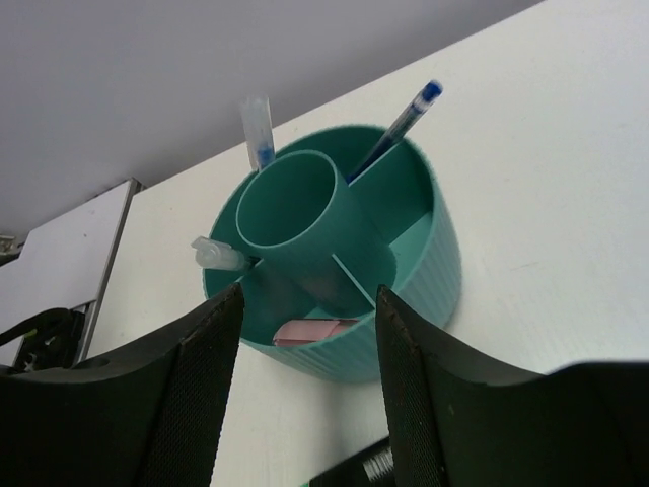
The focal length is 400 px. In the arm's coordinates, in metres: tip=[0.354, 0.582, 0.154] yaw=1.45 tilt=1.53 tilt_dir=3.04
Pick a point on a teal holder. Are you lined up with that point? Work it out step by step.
Teal holder: at (330, 238)
Going straight down, the gripper lands at: (349, 334)
Gap right in the picture ≈ -0.001 m
Gap up in the picture ≈ 0.043 m
Picture right, in the arm's axes = (cos(yaw), sin(yaw)) = (cos(1.45), sin(1.45)) = (0.121, 0.993)
Picture up, in the arm's axes = (-sin(yaw), cos(yaw)) = (-0.993, 0.121)
Move = gap right * picture right + gap up * picture up = -0.001 * (0.121, 0.993) + 0.043 * (-0.993, 0.121) = (-0.043, 0.004) m
New position = tip + move = (0.354, 0.582) + (-0.043, 0.004) = (0.311, 0.586) m
Length of the move = sqrt((-0.043)^2 + 0.004^2) = 0.043 m
Lined up (within 0.02 m)? 0.043 >= 0.02, so no
